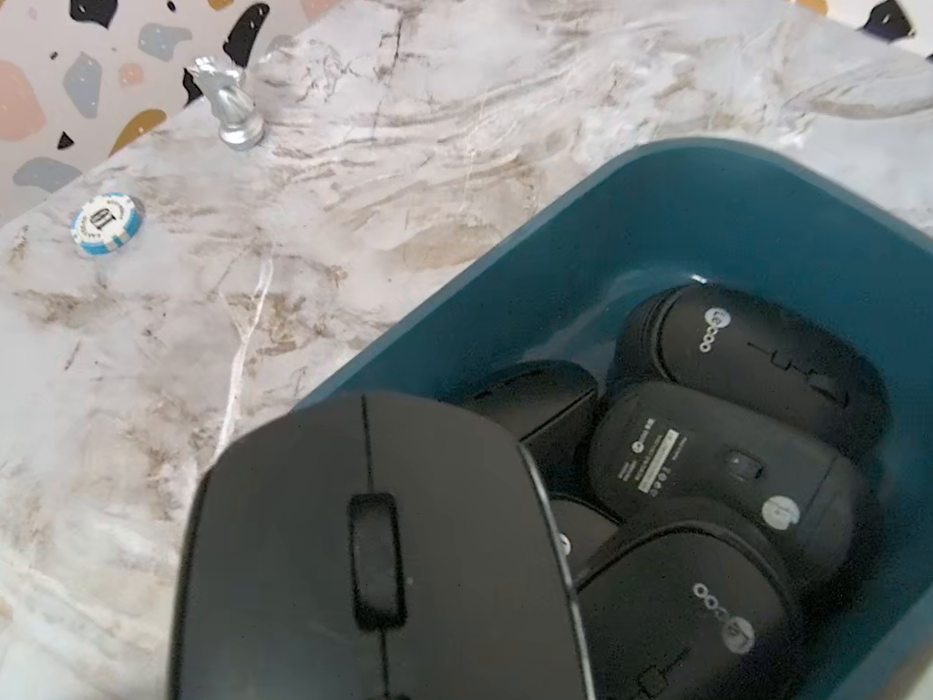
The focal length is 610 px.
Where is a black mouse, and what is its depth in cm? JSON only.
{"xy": [383, 656], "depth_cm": 7.7}
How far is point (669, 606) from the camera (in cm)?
17.1
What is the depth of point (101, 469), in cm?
29.3
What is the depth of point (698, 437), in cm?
21.4
